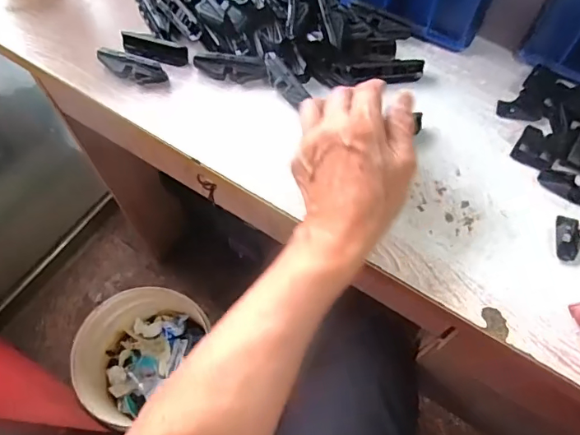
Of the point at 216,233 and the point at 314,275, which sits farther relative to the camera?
the point at 216,233

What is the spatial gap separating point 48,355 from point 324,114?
3.365 feet

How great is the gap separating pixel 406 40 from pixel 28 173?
1104mm

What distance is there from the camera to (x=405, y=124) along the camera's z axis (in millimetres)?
366

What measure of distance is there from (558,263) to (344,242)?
0.646 feet

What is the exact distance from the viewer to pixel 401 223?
420mm

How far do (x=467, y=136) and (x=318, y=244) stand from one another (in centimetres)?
21.4

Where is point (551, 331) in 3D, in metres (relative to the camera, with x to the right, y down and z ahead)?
(0.206, 0.090, 0.372)

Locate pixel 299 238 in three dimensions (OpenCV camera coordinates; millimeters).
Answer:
(7, 16, 364)

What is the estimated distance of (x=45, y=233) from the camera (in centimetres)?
131.5

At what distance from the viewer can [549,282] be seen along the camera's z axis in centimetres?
39.3

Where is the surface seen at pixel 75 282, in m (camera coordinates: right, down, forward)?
(-0.536, 0.163, 1.171)

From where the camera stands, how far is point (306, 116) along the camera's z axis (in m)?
0.398

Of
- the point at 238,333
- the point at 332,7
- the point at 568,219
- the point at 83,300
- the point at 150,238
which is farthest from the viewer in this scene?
the point at 83,300

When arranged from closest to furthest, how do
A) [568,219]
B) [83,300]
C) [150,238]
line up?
[568,219] < [150,238] < [83,300]

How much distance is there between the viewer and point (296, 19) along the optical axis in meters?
0.464

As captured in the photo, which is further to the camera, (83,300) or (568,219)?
(83,300)

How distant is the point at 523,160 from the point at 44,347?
3.600 feet

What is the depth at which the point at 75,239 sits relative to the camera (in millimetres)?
1184

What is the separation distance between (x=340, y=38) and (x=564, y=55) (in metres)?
0.220

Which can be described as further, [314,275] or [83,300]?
[83,300]

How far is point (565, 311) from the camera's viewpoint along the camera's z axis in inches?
14.85

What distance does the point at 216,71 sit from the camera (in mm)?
489
